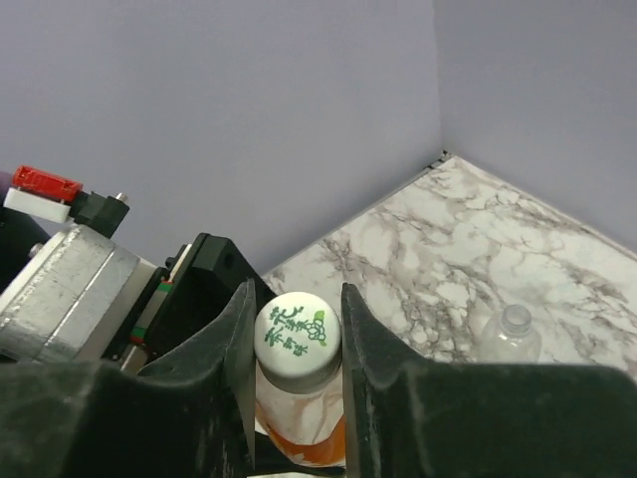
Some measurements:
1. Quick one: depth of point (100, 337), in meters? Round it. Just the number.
0.15
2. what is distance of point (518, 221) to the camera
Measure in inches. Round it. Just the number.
28
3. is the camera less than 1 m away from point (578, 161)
Yes
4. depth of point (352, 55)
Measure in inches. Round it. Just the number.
26
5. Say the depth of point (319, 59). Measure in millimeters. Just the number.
635
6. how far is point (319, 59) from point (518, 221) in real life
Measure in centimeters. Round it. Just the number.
46
